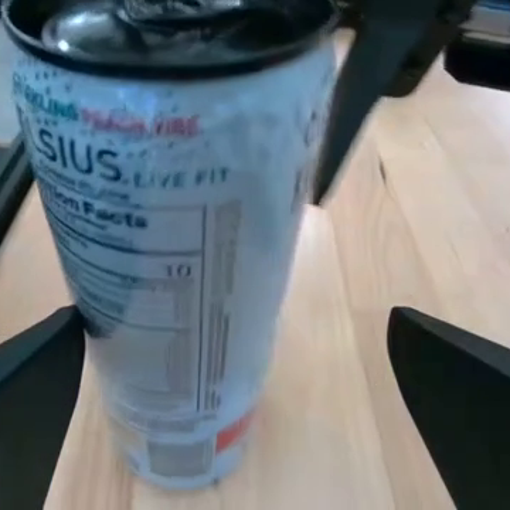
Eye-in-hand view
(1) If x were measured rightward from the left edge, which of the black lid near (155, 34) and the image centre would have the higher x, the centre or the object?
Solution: the centre
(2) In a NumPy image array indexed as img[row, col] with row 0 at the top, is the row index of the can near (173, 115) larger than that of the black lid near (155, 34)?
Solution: yes
